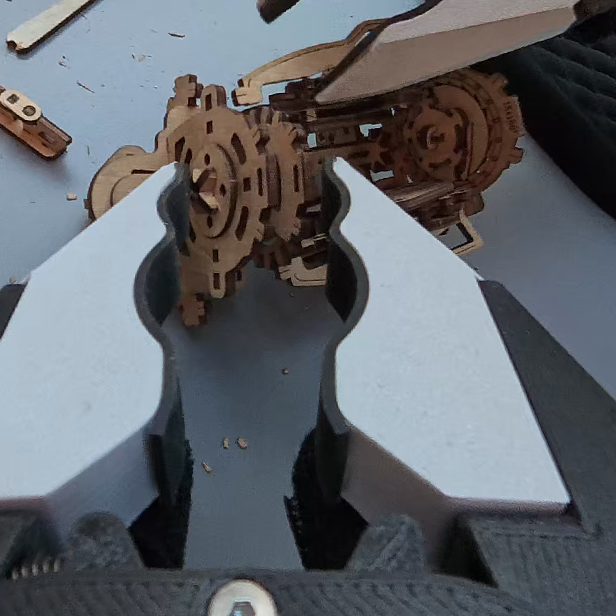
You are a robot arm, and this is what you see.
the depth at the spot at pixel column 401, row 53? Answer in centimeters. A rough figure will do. 14 centimeters.
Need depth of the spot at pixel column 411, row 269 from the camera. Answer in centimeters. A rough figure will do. Estimated at 10 centimeters.
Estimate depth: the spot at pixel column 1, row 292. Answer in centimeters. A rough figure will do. I'd estimate 9 centimeters.
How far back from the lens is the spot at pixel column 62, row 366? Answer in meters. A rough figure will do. Roughly 0.08 meters.
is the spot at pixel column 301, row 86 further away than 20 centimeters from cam no
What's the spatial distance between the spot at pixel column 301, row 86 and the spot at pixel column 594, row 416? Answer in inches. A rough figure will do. Straight line: 5 inches.
